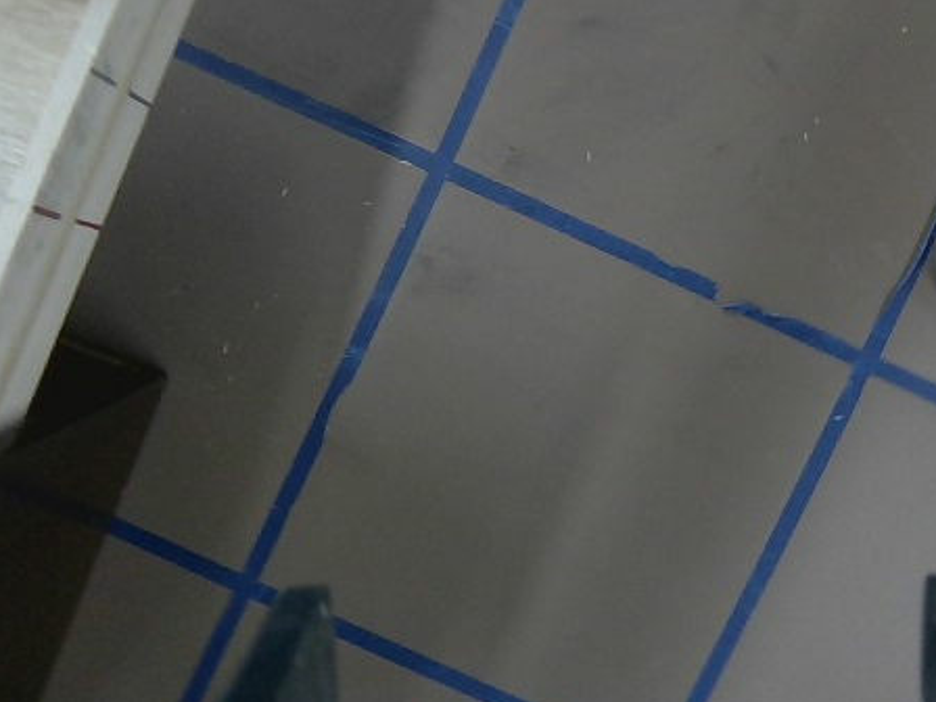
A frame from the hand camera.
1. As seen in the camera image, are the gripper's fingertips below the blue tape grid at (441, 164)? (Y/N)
Y
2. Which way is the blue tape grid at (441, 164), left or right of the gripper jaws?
Left!
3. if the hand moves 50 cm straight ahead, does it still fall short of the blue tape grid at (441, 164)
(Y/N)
N
